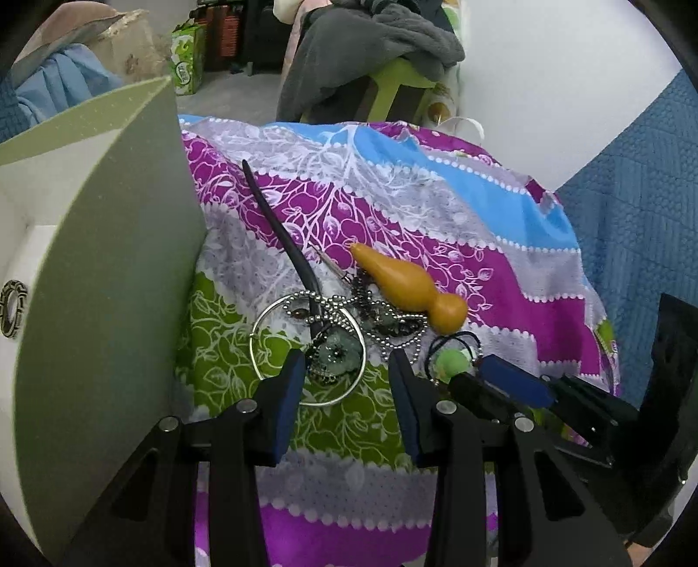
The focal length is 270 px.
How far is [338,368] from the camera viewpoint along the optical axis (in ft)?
0.438

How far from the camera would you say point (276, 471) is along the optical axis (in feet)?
0.329

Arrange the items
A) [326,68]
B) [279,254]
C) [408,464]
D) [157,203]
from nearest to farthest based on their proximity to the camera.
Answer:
[157,203] → [408,464] → [279,254] → [326,68]

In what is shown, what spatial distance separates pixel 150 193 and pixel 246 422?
8.5 cm

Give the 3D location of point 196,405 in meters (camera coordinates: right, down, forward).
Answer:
(-0.064, 0.051, 0.094)

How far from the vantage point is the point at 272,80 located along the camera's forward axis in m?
1.020

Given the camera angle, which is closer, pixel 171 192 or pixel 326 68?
pixel 171 192

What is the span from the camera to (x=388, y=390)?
0.150m

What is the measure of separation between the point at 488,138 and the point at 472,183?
0.442 metres

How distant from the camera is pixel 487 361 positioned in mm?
156

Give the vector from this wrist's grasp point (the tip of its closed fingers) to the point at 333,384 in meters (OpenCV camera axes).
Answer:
(-0.006, 0.018, 0.010)

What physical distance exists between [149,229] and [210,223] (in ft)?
0.236

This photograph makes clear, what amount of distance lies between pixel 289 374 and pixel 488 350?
15.7cm

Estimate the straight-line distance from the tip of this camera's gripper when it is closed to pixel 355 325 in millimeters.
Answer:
27

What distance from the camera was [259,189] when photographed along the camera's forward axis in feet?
0.587

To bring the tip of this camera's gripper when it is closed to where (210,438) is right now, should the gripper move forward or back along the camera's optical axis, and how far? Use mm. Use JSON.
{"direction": "back", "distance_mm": 70}

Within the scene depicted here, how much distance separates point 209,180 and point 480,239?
20.7 centimetres

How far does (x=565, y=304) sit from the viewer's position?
0.646ft

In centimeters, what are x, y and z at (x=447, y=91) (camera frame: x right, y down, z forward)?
(28.1, -53.9, 55.2)

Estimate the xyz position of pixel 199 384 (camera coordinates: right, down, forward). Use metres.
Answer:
(-0.064, 0.042, 0.099)

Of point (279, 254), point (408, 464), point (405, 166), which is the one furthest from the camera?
point (405, 166)

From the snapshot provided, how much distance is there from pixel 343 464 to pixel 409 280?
111 millimetres

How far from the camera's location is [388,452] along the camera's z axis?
0.428 ft

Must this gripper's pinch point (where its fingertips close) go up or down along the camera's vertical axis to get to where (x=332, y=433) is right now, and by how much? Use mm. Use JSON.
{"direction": "down", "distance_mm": 42}

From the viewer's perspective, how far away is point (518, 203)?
0.241 m

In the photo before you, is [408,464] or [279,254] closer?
[408,464]

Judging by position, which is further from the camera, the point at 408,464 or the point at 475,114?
the point at 475,114
